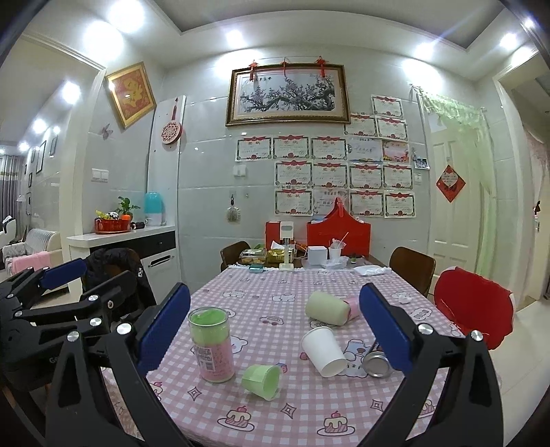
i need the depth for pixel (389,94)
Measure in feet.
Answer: 4.4
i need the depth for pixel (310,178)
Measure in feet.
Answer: 4.9
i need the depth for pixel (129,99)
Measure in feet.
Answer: 4.1
